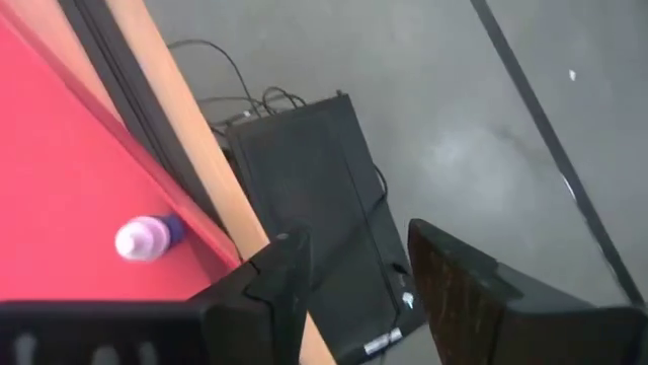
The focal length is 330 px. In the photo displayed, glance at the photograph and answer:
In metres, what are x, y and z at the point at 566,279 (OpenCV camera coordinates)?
(0.997, 0.391, 1.327)

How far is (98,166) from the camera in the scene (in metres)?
0.188

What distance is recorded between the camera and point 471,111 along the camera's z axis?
131.2 cm

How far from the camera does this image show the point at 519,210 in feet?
4.311

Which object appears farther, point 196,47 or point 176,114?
point 196,47

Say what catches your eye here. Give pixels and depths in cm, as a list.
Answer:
- purple-bodied bottle [148,236]: 16.4 cm

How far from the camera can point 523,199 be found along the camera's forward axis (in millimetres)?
1325

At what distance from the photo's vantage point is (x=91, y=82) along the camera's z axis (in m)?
0.190

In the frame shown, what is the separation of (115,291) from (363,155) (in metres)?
0.485

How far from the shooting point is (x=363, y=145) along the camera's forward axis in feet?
2.022

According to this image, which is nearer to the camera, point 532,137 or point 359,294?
point 359,294

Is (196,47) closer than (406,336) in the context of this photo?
No

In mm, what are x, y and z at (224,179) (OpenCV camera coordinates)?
(-58, -2, 194)

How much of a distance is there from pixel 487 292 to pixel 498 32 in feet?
5.426

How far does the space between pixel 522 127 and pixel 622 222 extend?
637 millimetres

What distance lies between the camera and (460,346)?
7.3 cm

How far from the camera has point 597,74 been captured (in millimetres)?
1515

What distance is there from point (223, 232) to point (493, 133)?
1.390 metres
